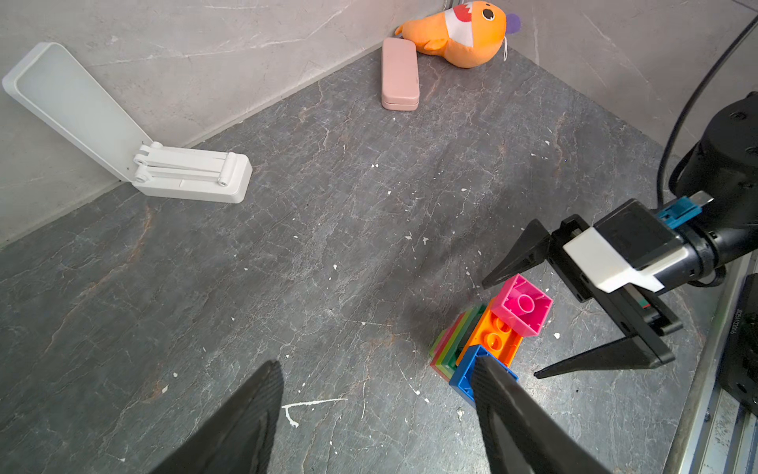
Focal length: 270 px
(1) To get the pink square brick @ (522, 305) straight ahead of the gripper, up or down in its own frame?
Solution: Move down.
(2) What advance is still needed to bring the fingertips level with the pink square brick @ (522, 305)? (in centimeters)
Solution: About 10 centimeters.
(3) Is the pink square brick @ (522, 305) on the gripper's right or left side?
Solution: I'd say right.
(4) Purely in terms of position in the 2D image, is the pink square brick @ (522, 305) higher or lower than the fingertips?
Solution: The pink square brick @ (522, 305) is higher in the 2D image.
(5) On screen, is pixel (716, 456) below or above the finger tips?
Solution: Pixel (716, 456) appears below the finger tips in the shot.
